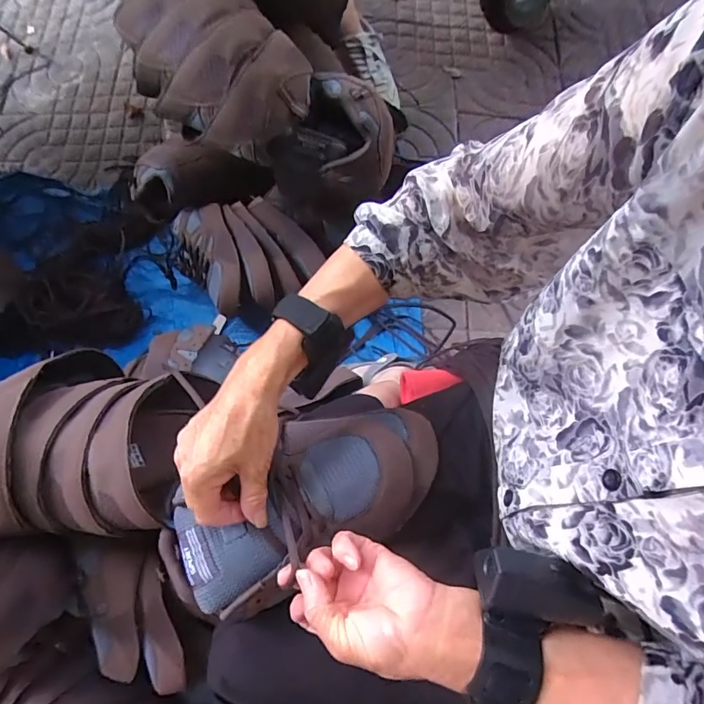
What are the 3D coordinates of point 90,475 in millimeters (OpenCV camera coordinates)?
(-215, 101, 367)

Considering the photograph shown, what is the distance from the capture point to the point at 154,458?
459mm

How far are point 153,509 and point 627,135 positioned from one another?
0.453m

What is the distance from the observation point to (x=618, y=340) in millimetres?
259

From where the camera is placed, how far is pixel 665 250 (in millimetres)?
218

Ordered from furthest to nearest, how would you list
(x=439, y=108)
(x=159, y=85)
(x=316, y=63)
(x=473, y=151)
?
1. (x=439, y=108)
2. (x=316, y=63)
3. (x=159, y=85)
4. (x=473, y=151)

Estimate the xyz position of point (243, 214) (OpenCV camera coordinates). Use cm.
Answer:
(-17.2, -21.7, 70.6)

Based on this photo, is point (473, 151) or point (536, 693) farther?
point (473, 151)

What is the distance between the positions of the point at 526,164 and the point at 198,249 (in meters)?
0.574

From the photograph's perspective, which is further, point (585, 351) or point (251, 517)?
point (251, 517)

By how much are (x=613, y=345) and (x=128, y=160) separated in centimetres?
102.4

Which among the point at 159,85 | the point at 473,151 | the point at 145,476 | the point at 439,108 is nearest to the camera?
the point at 473,151

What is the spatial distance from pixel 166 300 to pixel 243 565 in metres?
0.637

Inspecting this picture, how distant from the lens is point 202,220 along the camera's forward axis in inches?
29.03

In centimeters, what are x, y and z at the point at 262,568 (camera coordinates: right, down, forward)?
(-6.7, 16.3, 33.6)

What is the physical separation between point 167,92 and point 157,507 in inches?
16.50

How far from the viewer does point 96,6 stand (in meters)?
1.039

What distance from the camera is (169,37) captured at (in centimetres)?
44.7

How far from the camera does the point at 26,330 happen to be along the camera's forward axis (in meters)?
0.843

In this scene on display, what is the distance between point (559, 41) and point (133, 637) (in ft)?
4.217

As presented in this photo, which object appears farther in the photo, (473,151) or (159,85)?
(159,85)

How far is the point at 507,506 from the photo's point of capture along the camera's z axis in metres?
0.320

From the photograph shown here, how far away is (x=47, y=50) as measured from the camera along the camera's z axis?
1057 mm
